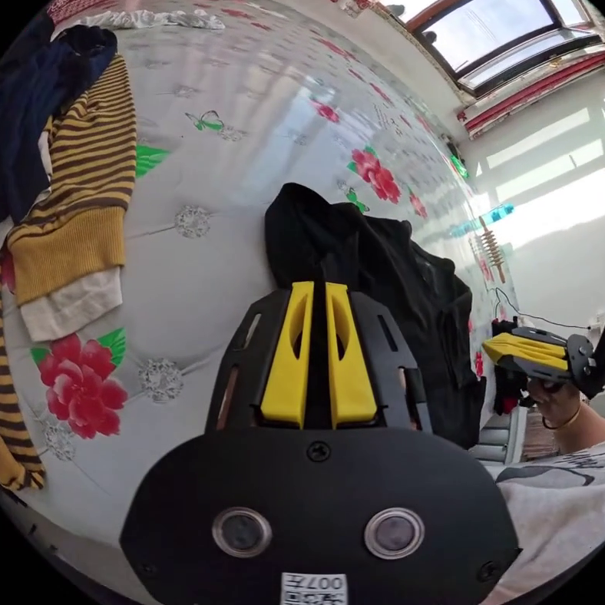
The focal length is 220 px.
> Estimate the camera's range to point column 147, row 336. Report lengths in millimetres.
152 mm
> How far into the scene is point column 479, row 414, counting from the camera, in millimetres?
394 mm
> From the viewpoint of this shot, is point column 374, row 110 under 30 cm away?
no
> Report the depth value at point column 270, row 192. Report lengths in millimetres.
243 mm
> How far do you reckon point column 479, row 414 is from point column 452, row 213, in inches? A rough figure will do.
29 in
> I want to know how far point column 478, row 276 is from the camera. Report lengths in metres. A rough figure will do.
0.68 m
